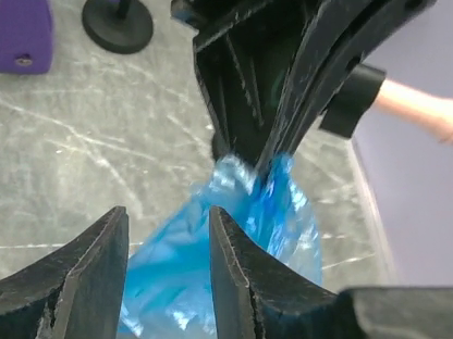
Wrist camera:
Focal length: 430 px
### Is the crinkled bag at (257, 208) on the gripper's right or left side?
right

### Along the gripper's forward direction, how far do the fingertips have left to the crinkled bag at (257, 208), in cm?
approx. 2.5 centimetres

